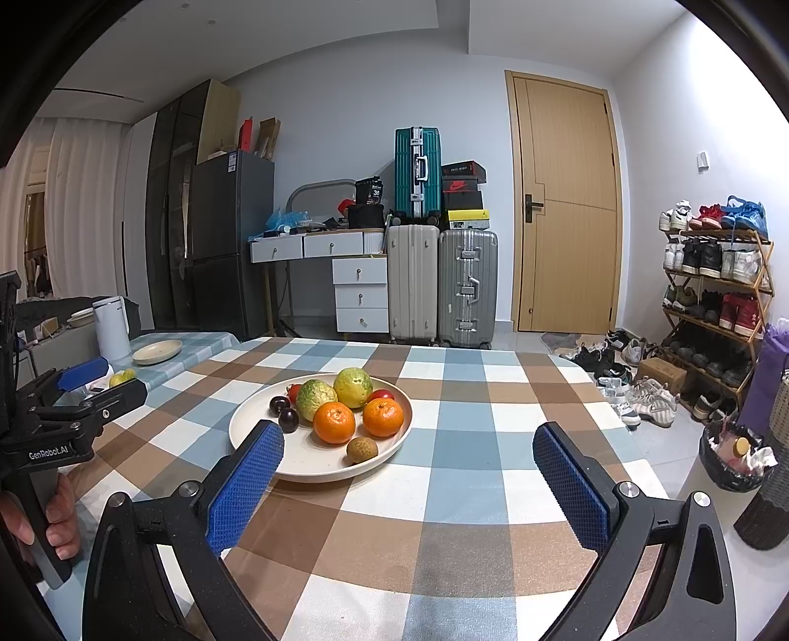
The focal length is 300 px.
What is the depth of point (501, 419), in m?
0.331
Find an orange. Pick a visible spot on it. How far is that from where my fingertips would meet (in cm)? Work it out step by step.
Where the fingertips would meet: pixel (411, 424), depth ≈ 12.9 cm
Orange: pixel (333, 421), depth ≈ 27.2 cm
Forward = object depth − fingertip depth = 27.2 − 12.9 = 14.3 cm
Right of the fingertips ≈ -7.2 cm
Down from the fingertips ≈ 3.9 cm
Straight-line distance = √(forward² + right² + down²) = √(14.3² + (-7.2)² + 3.9²) = 16.5 cm
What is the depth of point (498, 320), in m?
2.282
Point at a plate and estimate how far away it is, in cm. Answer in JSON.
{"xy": [310, 459], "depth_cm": 26.1}
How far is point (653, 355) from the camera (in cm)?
135.1
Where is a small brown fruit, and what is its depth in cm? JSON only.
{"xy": [363, 448], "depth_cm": 24.9}
